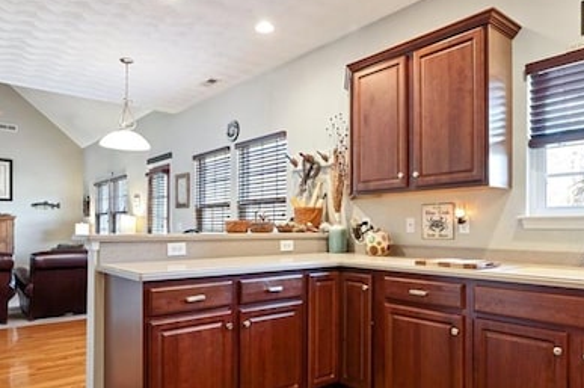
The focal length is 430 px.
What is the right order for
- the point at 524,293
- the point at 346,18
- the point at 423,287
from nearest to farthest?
the point at 524,293 < the point at 423,287 < the point at 346,18

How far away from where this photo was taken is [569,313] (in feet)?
6.26

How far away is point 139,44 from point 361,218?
267 cm

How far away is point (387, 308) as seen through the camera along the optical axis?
2.66 m

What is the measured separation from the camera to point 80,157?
10.7m

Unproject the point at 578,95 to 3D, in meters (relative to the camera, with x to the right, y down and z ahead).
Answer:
(1.67, -0.56, 2.57)

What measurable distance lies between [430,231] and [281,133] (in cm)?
205

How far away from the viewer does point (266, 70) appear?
487cm

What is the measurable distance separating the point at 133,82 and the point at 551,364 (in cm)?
505

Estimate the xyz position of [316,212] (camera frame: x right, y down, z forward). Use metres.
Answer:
(0.23, 0.18, 3.99)

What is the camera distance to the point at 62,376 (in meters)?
3.37

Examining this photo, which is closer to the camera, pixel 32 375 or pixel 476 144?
pixel 476 144

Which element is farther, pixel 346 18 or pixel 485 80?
pixel 346 18

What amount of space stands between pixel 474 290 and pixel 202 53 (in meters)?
3.45

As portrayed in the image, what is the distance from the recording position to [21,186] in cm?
978

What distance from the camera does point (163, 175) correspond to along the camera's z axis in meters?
6.91

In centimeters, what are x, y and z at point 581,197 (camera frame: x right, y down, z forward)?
(173, 3, 258)

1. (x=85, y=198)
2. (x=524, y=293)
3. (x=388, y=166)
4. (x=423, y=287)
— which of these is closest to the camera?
(x=524, y=293)

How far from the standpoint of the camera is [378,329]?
2.71 meters

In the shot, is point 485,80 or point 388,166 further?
point 388,166

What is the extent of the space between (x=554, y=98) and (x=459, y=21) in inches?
29.5

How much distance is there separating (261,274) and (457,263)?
1.17m

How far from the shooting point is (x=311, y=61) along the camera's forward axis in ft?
14.3
